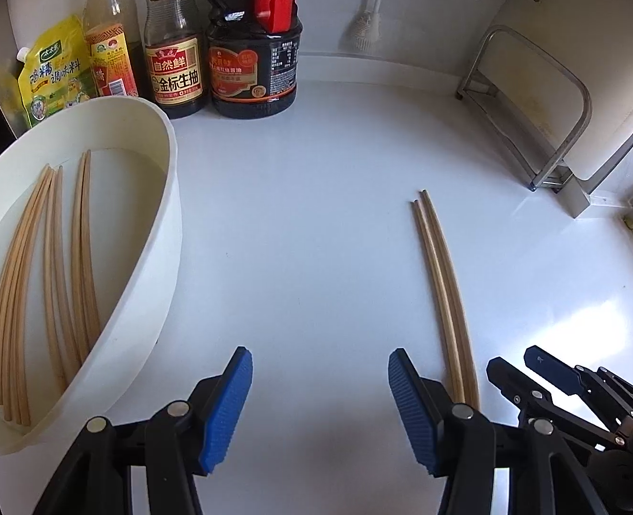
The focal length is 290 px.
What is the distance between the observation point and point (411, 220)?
242mm

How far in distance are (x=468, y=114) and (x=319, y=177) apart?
30.1 cm

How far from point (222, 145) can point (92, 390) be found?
0.24m

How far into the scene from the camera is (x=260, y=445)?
0.14 meters

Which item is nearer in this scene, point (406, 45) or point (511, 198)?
point (511, 198)

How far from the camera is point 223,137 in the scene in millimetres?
272

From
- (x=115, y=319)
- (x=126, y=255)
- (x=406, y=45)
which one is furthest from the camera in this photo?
(x=406, y=45)

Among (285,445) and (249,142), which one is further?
(249,142)

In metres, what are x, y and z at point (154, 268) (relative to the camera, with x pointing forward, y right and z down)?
(0.121, -0.075, 0.004)

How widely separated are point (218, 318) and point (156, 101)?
271mm

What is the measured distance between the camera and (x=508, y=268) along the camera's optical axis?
232mm

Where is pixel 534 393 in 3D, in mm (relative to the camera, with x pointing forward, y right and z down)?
(112, 117, 70)

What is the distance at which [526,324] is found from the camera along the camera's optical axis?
20.5cm

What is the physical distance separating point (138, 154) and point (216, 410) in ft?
0.78

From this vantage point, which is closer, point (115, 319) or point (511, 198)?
point (115, 319)

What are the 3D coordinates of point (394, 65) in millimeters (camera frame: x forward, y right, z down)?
(347, 110, -280)

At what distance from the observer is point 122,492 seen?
0.04m

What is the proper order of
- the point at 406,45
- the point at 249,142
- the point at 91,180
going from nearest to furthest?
the point at 91,180 → the point at 249,142 → the point at 406,45

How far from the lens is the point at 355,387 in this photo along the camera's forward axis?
0.556ft

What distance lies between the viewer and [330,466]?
0.14 meters

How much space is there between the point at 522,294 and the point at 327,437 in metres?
0.21

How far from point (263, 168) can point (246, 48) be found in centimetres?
12.2

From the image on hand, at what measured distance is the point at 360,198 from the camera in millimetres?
247
